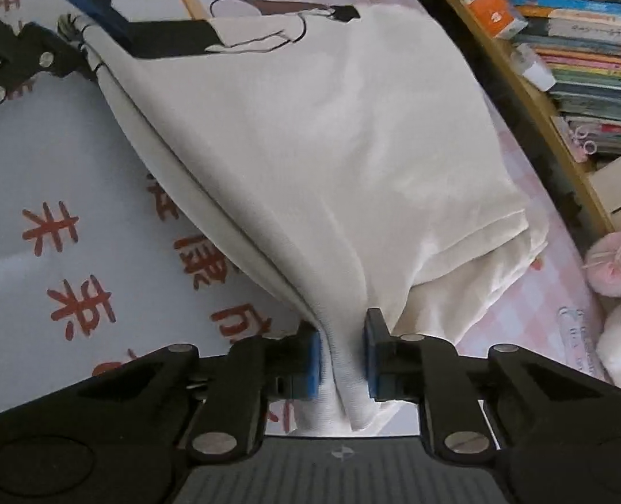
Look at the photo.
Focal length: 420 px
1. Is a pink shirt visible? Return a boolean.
False
2. Locate the shirt and estimate the distance from the camera (cm). If it isn't there, say 'null'.
<308, 133>, 23 centimetres
3. Depth difference? the surface at <224, 351> vs. the surface at <116, 406>. Use cm.
12
